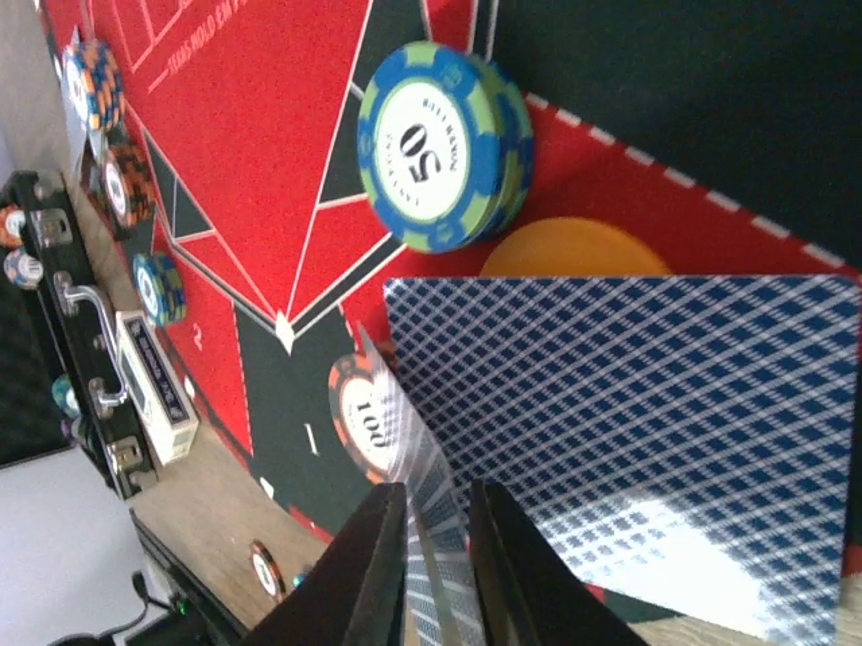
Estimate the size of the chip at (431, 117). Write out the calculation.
True span ≈ 3.9 cm
Edges: (431, 43), (431, 252)
Span in pixels = 252 − 43 = 209 px
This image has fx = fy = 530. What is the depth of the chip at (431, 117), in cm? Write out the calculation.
Distance = focal length × true span / span in pixels = 530 × 3.9 / 209 = 9.9 cm
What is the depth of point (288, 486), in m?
0.246
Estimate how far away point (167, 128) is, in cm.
23.2
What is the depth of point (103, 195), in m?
0.321
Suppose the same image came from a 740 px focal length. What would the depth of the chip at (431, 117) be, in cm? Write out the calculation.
Distance = focal length × true span / span in pixels = 740 × 3.9 / 209 = 13.8 cm
